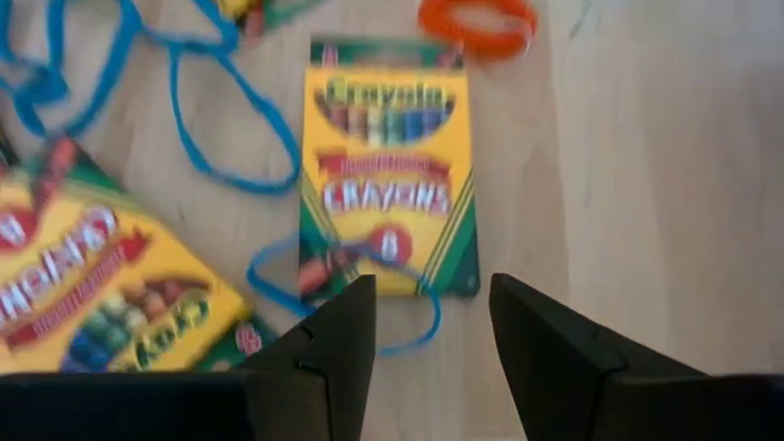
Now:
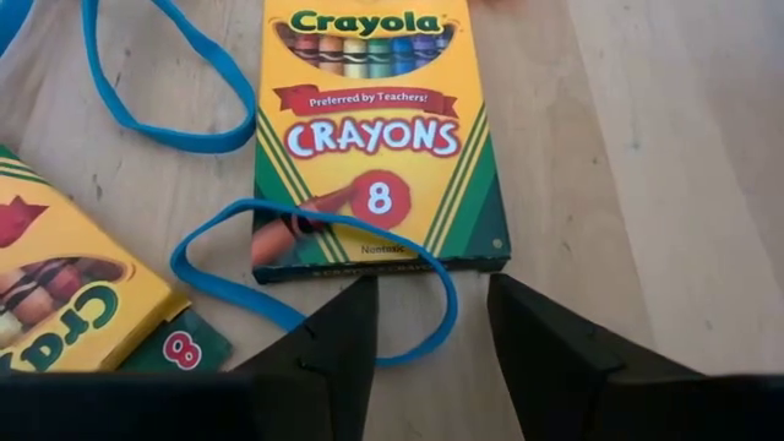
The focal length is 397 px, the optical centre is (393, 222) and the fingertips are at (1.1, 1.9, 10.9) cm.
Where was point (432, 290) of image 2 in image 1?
[423, 309]
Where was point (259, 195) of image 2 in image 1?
[302, 237]
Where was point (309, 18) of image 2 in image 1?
[340, 88]
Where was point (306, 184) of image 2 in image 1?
[337, 231]
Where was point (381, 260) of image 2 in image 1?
[388, 291]
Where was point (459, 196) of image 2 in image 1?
[447, 246]
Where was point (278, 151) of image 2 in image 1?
[316, 203]
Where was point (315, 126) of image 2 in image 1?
[344, 184]
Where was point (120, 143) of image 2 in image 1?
[197, 177]
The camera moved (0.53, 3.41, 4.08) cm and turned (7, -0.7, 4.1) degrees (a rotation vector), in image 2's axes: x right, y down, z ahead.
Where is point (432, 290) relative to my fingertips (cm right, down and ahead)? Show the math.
Same point in image 1: (423, 309)
Lens distortion: small
With the camera's turn undone = (423, 309) rotated by (-7, 0.7, -4.1) degrees = (437, 359)
Shift in y = 359 − 290 = 69 px
Pixels from centre = 359 − 222 = 137 px
Depth = (focal length × move down − pixels from centre × move ahead) ÷ shift = (397 × 3.41 − 137 × 4.08) ÷ 69 = (1353.77 − 558.96) ÷ 69 = 794.81 ÷ 69 = 11.5 cm
Right of the camera = (x − centre x) × depth ÷ focal length = (432 − 393) × 11.5 ÷ 397 = 1.1 cm
Down from the camera = (y − centre y) × depth ÷ focal length = (290 − 222) × 11.5 ÷ 397 = 2.0 cm
From the fingertips = (right, down, depth) − fingertips = (1.1, 2.0, 11.5) − (1.1, 1.9, 10.9) = (0.0, 0.1, 0.6) cm
If I closed now, would that point be between the fingertips? maybe
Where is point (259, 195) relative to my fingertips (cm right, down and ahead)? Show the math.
Same point in image 1: (302, 237)
Lens distortion: small
With the camera's turn undone = (302, 237) rotated by (-7, 0.7, -4.1) degrees = (309, 292)
Shift in y = 292 − 195 = 97 px
Pixels from centre = 292 − 222 = 70 px
Depth = (focal length × move down − pixels from centre × move ahead) ÷ shift = (397 × 3.41 − 70 × 4.08) ÷ 97 = (1353.77 − 285.6) ÷ 97 = 1068.17 ÷ 97 = 11.0 cm
Right of the camera = (x − centre x) × depth ÷ focal length = (259 − 393) × 11.0 ÷ 397 = -3.7 cm
Down from the camera = (y − centre y) × depth ÷ focal length = (195 − 222) × 11.0 ÷ 397 = -0.7 cm
From the fingertips = (right, down, depth) − fingertips = (-3.7, -0.7, 11.0) − (1.1, 1.9, 10.9) = (-4.8, -2.6, 0.1) cm
If I closed now, would that point be between the fingertips? no
